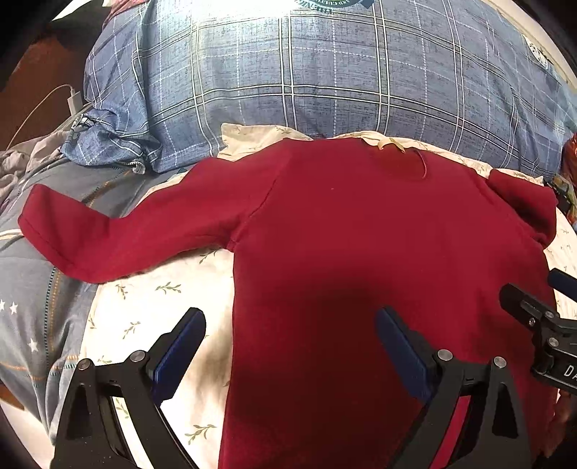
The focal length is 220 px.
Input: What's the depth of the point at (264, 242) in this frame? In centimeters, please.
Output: 20.4 cm
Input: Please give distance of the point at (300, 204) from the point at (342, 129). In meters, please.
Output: 0.240 m
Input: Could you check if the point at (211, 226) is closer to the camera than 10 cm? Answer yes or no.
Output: no
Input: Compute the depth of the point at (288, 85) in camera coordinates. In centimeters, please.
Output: 32.0 cm
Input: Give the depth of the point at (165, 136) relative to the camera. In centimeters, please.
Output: 37.4 cm
